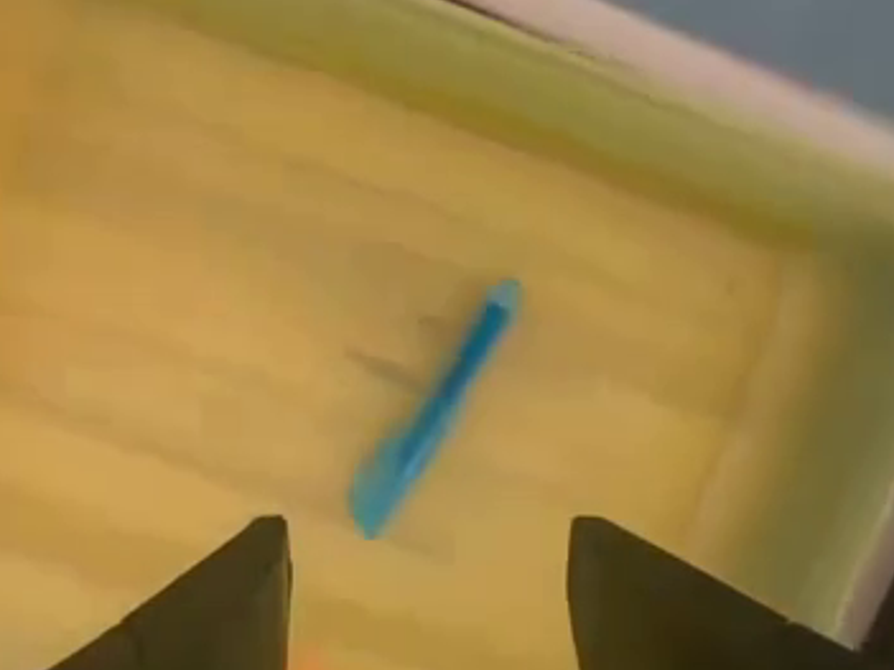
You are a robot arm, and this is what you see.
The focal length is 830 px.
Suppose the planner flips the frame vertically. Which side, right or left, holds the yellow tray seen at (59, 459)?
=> left
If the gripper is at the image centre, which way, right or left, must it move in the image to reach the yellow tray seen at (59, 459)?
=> left
